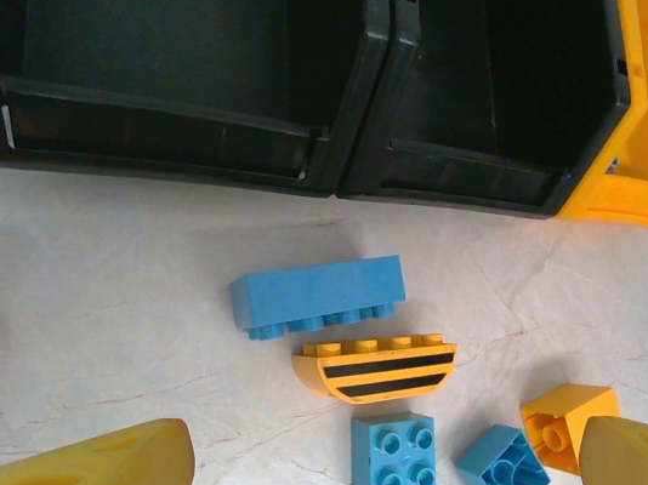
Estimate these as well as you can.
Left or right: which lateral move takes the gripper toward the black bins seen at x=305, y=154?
left
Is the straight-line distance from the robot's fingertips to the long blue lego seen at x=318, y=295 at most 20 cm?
Yes.
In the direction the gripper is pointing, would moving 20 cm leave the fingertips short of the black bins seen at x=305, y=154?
No.
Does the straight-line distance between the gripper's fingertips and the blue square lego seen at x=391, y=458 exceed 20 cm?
No.
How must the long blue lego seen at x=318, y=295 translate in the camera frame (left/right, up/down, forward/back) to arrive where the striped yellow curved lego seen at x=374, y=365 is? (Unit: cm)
right by 2.1, then down by 2.8, then forward by 0.7
